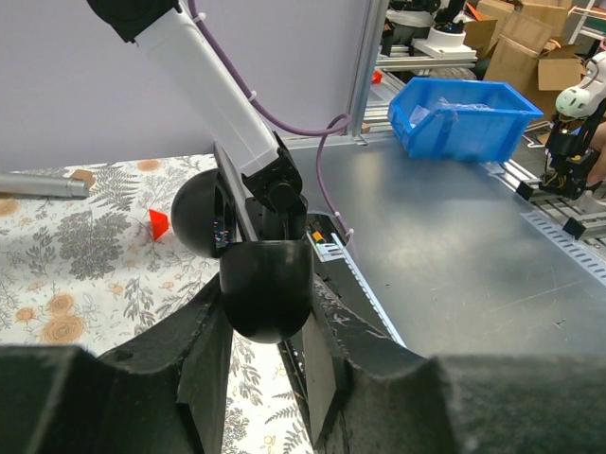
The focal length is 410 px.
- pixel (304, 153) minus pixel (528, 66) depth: -195.4 cm
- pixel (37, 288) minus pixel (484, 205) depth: -24.4 cm
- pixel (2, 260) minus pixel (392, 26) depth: -80.6 cm
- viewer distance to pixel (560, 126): 70.3 cm
